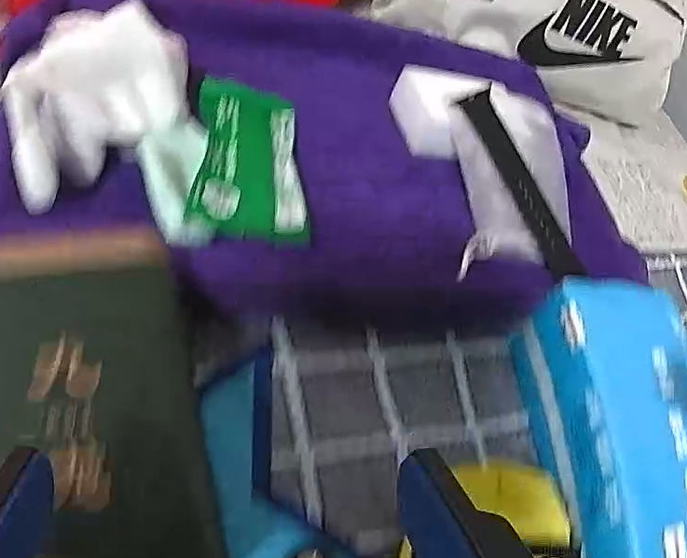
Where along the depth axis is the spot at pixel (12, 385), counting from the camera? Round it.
Roughly 14 centimeters from the viewpoint.
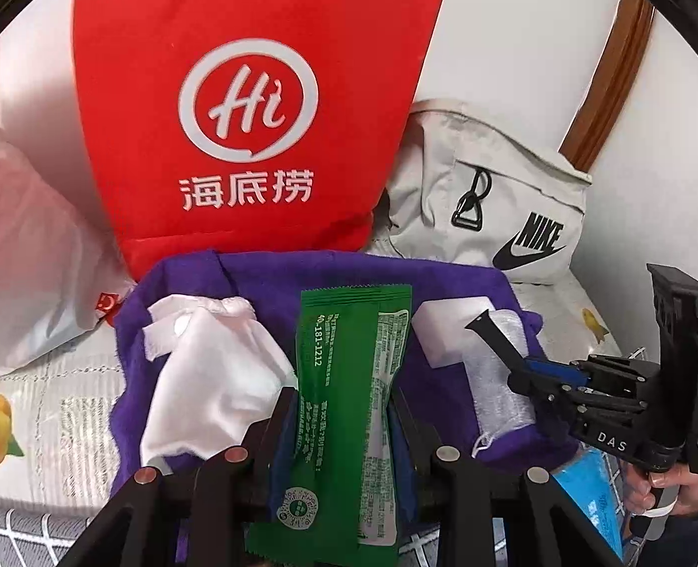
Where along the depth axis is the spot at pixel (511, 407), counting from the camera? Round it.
Roughly 22 centimeters from the viewpoint.
